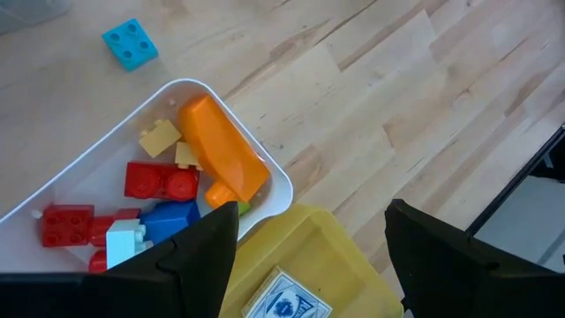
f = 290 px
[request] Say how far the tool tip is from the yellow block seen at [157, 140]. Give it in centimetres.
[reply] 18.6 cm away.
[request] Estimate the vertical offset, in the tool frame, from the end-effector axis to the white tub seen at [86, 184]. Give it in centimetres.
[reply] The up/down offset of the white tub seen at [86, 184] from the tool axis, in the end effector's frame, is 5.2 cm down.
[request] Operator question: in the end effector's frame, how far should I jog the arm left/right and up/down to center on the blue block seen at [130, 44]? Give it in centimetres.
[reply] Shift 14.5 cm to the left and 6.7 cm up.
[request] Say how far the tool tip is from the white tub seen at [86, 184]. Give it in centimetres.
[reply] 24.1 cm away.
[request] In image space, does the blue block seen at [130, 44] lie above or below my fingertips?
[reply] The blue block seen at [130, 44] appears above the fingertips in the image.
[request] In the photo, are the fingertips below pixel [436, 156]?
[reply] Yes.
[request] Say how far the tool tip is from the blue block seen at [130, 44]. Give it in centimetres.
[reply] 23.1 cm away.
